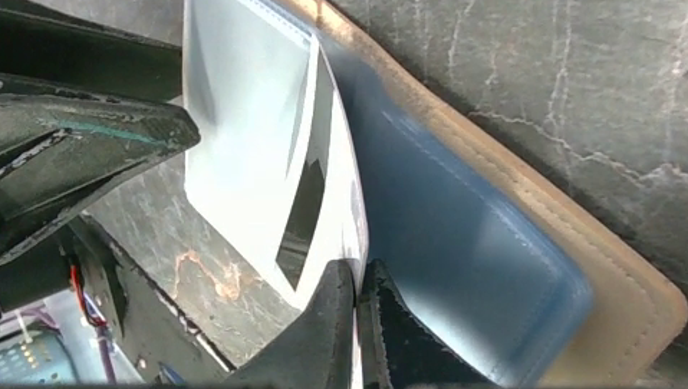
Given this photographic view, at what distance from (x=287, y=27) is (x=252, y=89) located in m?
0.03

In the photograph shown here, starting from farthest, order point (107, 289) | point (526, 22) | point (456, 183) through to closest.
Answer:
point (107, 289)
point (456, 183)
point (526, 22)

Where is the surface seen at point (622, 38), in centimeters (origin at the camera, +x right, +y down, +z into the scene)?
(4.2, -2.4, 9.3)

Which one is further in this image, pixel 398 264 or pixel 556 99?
pixel 398 264

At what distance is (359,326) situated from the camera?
0.10m

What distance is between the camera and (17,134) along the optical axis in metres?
0.18

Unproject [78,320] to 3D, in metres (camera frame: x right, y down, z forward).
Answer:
(-0.270, 0.129, 0.638)

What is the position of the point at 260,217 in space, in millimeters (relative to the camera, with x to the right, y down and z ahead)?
(-25, 7, 193)

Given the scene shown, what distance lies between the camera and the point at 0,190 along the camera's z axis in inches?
7.51

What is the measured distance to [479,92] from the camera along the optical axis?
0.390ft

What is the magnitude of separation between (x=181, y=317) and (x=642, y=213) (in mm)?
281

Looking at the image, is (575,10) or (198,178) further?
(198,178)

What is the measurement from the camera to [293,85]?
158 millimetres

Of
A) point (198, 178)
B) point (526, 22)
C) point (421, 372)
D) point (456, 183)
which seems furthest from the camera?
point (198, 178)

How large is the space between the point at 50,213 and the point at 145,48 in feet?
0.20

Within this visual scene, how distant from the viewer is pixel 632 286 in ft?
0.33

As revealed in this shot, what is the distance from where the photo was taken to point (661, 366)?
10.6 centimetres

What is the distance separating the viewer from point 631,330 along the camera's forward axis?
10.4 centimetres

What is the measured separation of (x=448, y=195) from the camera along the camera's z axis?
128 mm

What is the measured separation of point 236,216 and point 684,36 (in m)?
0.15

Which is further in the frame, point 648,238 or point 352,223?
point 352,223

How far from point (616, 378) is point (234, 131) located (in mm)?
125

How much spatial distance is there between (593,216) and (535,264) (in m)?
0.01
